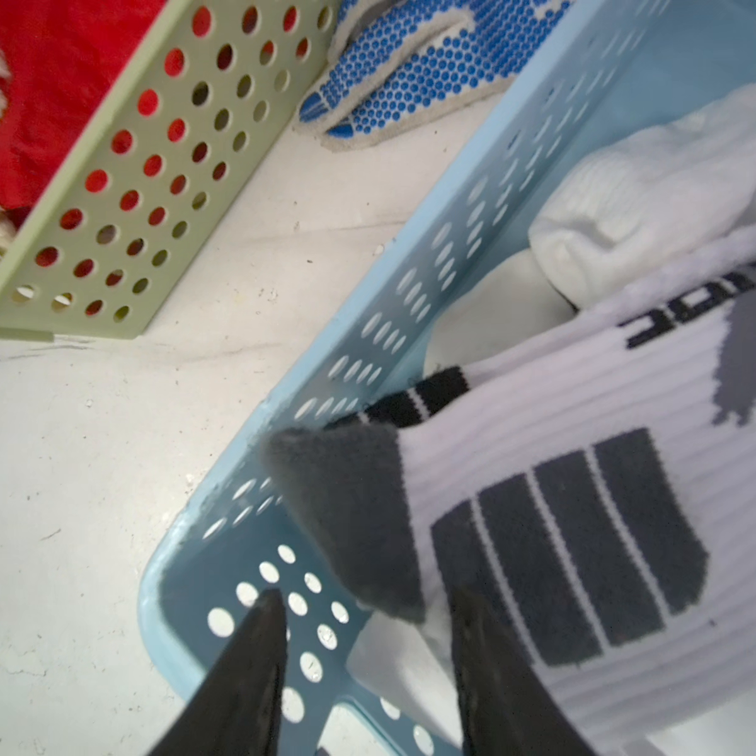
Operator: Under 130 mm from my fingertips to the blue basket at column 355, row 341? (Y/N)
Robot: Y
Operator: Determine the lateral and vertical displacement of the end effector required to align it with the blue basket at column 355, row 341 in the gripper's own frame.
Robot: left: 3 mm and up: 42 mm
